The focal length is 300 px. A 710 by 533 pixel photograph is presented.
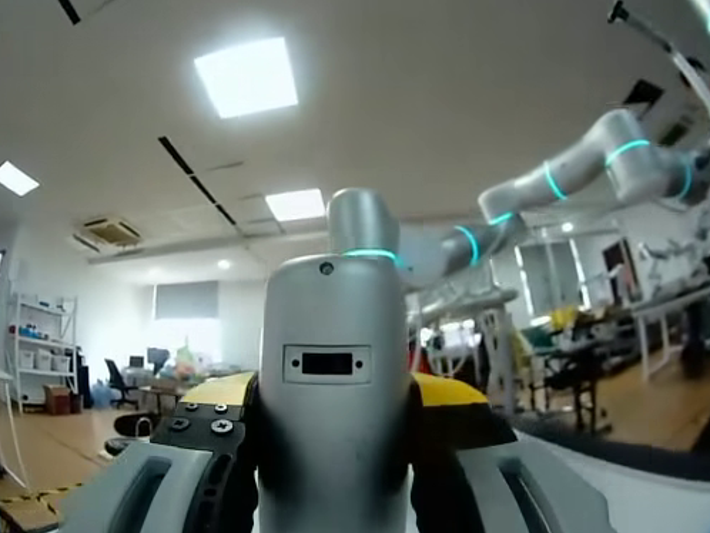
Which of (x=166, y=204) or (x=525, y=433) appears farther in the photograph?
(x=166, y=204)

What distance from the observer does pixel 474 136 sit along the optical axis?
247.1 cm

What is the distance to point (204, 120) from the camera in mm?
1872

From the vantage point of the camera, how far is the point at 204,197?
9.409 feet

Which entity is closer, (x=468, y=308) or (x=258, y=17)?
(x=258, y=17)

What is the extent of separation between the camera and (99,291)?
3764 millimetres

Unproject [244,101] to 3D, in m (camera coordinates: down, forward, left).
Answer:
(-1.120, 1.742, 0.748)

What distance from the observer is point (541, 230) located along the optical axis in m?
4.300

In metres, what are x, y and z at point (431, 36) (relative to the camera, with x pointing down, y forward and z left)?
(-1.446, 1.464, -0.510)

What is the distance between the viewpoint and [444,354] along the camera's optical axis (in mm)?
3810

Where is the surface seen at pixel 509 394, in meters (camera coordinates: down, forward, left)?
(0.929, 1.836, -1.115)

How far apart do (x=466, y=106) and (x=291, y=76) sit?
1.412 m

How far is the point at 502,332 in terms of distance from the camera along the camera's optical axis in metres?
2.010

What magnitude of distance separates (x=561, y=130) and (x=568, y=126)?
0.101m

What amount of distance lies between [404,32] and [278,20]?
0.765m

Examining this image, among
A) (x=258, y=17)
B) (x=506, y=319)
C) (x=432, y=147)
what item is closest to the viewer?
(x=258, y=17)

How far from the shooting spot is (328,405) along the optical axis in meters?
0.075

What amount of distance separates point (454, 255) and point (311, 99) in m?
1.873

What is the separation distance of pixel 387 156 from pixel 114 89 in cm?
239.2

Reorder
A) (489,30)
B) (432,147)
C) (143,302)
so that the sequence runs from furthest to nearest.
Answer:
(143,302), (432,147), (489,30)

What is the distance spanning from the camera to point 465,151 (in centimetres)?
270.0

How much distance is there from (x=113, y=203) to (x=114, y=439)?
2600 mm

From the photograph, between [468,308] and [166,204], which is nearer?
[468,308]
